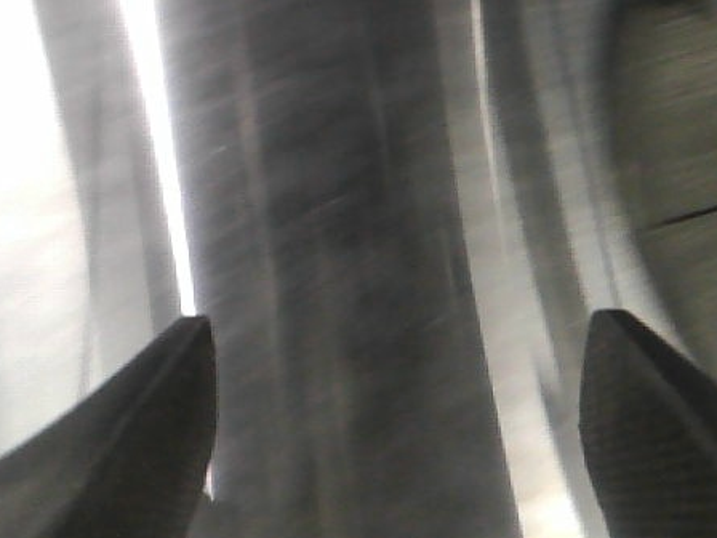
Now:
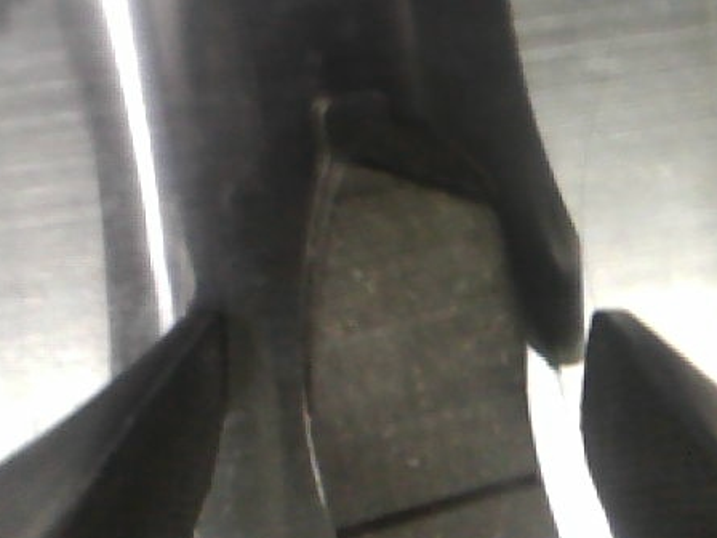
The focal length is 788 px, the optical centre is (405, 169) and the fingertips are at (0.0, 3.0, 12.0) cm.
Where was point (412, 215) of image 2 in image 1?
[688, 19]
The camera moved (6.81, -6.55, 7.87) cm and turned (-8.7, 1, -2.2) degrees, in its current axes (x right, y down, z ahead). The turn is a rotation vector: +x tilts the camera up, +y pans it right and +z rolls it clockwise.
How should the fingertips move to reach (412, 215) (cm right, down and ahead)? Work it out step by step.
In image 1: (688, 19)
Lens distortion: small
Corrected for the turn = (688, 19) rotated by (8.7, -1, 2.2) degrees = (692, -97)
Shift in y = -97 - 215 = -312 px
Pixels from centre = -97 - 169 = -266 px
Depth = (focal length × move down - pixels from centre × move ahead) / shift = (788 × (-6.55) - (-266) × 7.87) / (-312) = (-5161.4 - (-2093.42)) / (-312) = -3067.98 / (-312) = 9.8 cm
Right of the camera = (x - centre x) × depth / focal length = (412 - 405) × 9.8 / 788 = 0.1 cm
Down from the camera = (y - centre y) × depth / focal length = (215 - 169) × 9.8 / 788 = 0.6 cm
From the fingertips = (right, down, depth) - fingertips = (0.1, 0.6, 9.8) - (0.0, 3.0, 12.0) = (0.1, -2.4, -2.2) cm
If I closed now, would that point be between the fingertips? no
